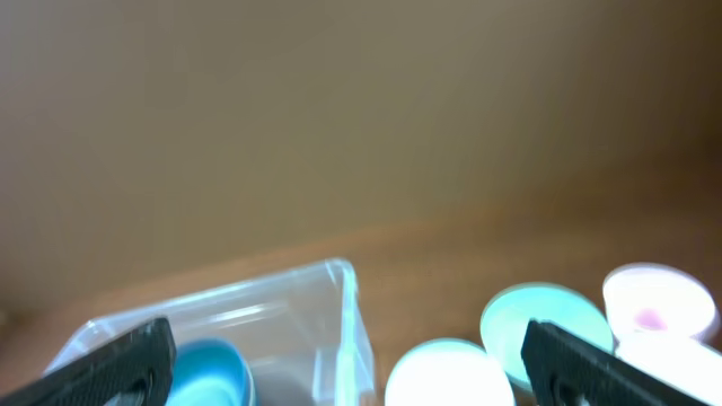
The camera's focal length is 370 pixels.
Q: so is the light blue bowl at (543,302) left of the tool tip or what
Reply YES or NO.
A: NO.
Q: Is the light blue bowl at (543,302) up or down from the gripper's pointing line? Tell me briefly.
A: It's down in the gripper's frame.
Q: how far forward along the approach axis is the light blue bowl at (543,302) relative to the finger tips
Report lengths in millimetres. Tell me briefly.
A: About 259mm, forward only.
